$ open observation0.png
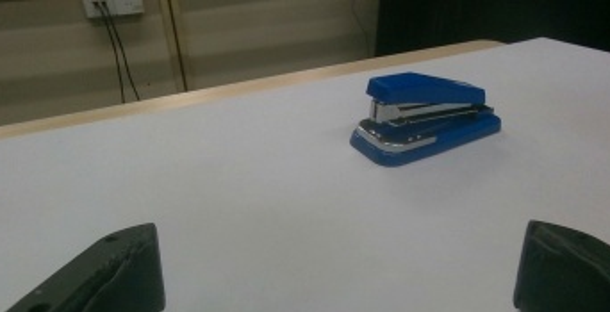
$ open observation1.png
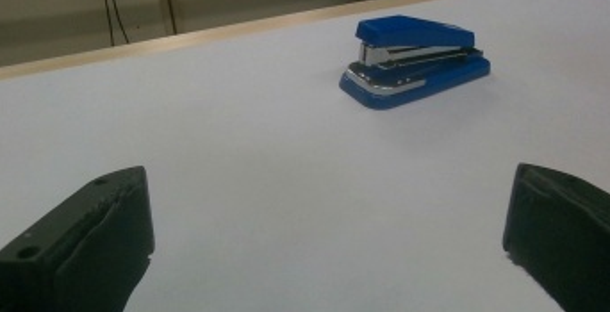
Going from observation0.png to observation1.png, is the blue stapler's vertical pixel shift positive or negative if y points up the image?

positive

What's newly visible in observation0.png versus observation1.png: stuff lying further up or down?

up

